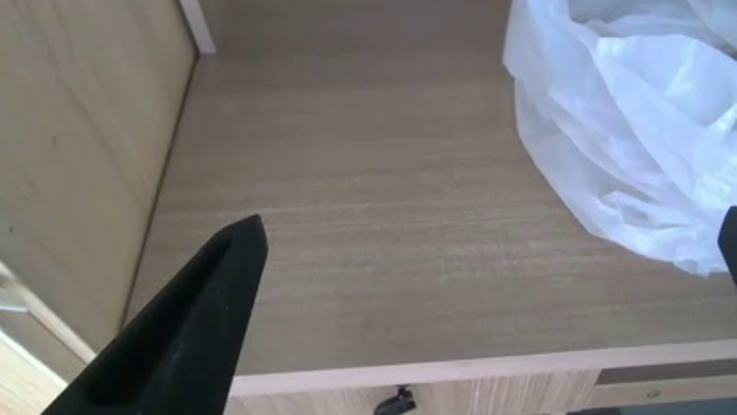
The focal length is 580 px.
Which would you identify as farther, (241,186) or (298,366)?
(241,186)

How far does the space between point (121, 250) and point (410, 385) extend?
0.659 feet

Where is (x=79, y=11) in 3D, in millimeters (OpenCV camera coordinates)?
(-163, -110, 361)

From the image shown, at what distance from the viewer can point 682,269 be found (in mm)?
355

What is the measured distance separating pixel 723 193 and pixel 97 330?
35.7 cm

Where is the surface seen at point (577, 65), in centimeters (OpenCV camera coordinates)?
(13.2, -8.9, 36.1)

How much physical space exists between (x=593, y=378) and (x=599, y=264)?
0.271 ft

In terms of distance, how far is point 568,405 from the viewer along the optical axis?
419 millimetres

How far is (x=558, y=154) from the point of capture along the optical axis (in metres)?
0.399

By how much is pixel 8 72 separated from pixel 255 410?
0.250 metres

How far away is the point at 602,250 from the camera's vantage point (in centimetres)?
37.1

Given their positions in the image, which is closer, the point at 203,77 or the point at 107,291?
the point at 107,291

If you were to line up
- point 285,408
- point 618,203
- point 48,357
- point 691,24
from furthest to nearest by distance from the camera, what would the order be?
1. point 691,24
2. point 285,408
3. point 618,203
4. point 48,357

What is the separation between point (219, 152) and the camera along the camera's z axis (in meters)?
0.461

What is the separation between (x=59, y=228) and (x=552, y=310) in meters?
0.279

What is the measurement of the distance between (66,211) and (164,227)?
9.2 cm

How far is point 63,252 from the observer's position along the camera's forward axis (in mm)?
321

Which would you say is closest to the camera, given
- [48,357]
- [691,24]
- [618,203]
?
[48,357]

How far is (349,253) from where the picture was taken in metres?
0.388

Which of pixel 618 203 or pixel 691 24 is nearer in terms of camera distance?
pixel 618 203

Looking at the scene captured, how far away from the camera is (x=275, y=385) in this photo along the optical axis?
348 mm

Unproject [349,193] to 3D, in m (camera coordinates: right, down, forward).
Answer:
(-0.012, -0.009, 0.423)

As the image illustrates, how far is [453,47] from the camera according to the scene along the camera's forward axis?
52.2 centimetres
